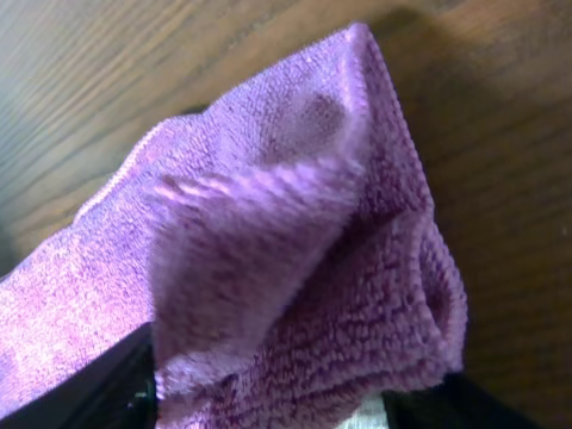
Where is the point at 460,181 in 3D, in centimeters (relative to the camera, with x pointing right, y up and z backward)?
(4.0, 0.8, -9.1)

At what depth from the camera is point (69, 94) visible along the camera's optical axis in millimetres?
188

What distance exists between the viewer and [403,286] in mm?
70

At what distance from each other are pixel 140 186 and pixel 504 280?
117 mm

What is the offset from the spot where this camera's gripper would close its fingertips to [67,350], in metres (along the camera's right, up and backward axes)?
(-0.092, -0.025, -0.070)

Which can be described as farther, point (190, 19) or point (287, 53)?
point (190, 19)

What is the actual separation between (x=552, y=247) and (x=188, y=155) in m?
0.099

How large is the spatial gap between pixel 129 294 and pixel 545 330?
0.129 meters

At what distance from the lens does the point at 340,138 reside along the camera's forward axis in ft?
0.290

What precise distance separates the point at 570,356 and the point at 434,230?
0.036 m

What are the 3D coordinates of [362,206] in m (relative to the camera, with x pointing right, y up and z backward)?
(0.017, 0.002, -0.086)

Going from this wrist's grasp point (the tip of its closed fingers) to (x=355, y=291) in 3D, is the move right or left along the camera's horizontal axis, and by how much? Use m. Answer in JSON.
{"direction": "right", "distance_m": 0.017}

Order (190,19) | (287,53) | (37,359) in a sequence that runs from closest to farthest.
(287,53) → (190,19) → (37,359)

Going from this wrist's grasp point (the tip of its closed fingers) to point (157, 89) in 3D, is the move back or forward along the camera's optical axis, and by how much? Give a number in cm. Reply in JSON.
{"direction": "forward", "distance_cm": 5.6}

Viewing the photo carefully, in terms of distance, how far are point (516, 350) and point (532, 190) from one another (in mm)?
34

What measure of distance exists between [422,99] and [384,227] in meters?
0.037

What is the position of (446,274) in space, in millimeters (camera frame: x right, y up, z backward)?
(32, -12, -78)

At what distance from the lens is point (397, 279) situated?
7.1 cm

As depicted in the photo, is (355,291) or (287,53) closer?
(355,291)

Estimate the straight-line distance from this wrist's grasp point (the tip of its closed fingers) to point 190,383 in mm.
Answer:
20

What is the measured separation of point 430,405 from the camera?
68mm

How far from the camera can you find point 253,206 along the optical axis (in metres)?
0.092

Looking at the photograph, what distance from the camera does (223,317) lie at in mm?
89

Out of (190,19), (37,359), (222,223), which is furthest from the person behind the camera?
(37,359)

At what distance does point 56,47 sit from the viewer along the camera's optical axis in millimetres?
200

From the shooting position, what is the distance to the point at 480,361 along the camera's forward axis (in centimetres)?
8.6

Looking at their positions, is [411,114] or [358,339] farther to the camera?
[411,114]
